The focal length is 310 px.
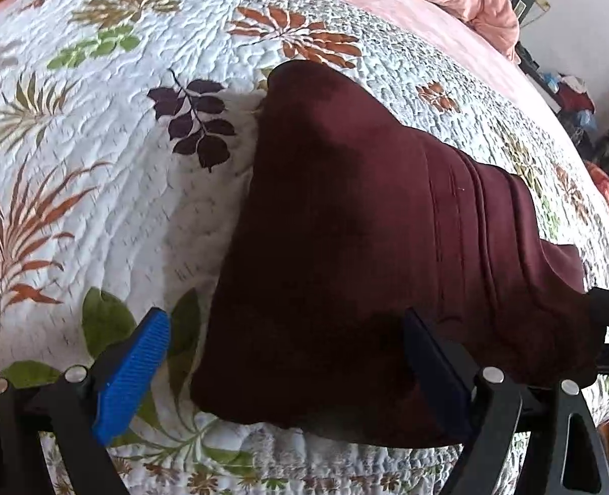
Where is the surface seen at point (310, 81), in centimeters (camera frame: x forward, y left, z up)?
(16.0, -0.4, 9.5)

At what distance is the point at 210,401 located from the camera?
4.55 inches

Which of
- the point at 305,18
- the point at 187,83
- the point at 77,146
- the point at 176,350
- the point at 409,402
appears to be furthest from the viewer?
the point at 305,18

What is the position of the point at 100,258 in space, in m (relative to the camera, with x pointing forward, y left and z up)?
(0.133, 0.103, -0.007)

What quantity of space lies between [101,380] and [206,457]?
7.4cm

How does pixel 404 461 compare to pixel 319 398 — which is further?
pixel 404 461

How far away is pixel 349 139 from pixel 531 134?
621mm

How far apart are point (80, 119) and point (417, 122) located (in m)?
0.312

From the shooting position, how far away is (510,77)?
29.42 inches

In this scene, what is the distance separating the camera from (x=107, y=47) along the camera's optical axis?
19.1cm

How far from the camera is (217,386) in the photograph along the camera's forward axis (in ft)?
0.369

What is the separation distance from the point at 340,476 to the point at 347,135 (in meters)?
0.172

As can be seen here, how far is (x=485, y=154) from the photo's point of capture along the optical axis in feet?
1.089

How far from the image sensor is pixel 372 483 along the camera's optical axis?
129 mm

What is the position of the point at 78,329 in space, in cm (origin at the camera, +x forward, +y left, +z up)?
(11.4, 10.5, -4.1)

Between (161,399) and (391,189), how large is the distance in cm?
14.1

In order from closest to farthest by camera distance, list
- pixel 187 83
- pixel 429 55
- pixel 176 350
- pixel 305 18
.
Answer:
pixel 176 350 → pixel 187 83 → pixel 305 18 → pixel 429 55

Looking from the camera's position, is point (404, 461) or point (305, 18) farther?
point (305, 18)

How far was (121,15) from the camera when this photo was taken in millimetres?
218

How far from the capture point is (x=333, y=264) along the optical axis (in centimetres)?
11.9

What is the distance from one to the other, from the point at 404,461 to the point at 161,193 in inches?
8.25

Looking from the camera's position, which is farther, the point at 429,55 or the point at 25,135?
the point at 429,55

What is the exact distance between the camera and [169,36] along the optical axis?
0.222 m
